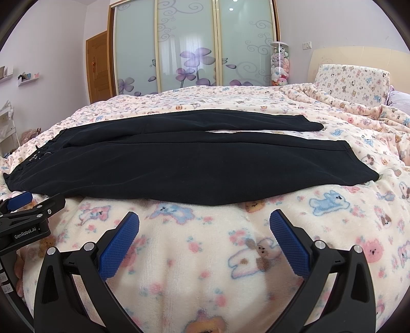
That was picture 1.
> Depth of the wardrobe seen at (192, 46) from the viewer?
169.5 cm
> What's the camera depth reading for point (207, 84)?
199.6 cm
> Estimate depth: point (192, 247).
10.9 cm
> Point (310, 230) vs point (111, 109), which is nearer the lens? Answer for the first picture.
point (310, 230)
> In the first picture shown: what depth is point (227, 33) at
158.2 cm
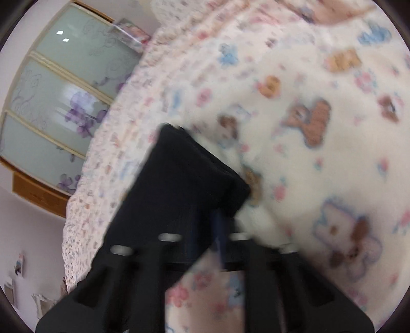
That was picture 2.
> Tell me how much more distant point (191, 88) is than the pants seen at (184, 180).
6.5 cm
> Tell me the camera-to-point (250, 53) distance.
15.4 cm
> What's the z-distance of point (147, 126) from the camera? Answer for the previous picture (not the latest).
34.3 cm
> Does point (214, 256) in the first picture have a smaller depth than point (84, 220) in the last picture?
yes
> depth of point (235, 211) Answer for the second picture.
11.2 cm
